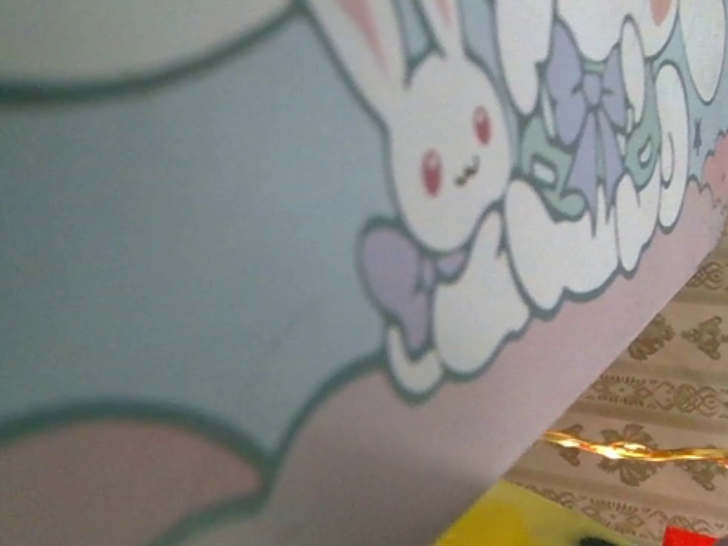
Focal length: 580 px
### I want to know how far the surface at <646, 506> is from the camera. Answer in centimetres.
approx. 65.1 cm

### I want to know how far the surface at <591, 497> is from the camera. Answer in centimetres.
approx. 67.3 cm

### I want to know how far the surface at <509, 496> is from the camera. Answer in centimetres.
approx. 7.4 cm

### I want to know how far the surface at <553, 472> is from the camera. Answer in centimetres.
approx. 69.2 cm

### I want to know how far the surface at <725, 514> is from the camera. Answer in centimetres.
approx. 62.6 cm

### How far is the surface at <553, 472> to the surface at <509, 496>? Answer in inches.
approx. 26.9 in

